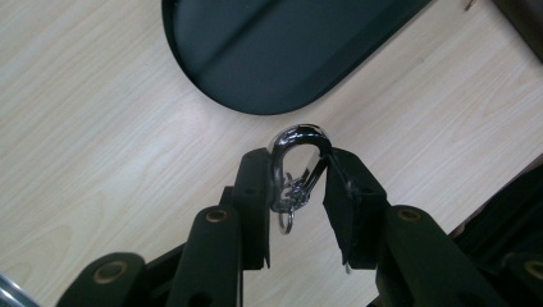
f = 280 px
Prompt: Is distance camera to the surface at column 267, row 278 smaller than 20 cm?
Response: No.

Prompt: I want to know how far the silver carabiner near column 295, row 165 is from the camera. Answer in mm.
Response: 252 mm.

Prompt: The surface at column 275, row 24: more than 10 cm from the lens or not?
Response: Yes.

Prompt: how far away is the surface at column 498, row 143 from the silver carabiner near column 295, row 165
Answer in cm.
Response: 19.9 cm.

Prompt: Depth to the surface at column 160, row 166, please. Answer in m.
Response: 0.244 m.

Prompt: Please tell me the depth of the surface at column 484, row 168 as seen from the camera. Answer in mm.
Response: 266 mm.

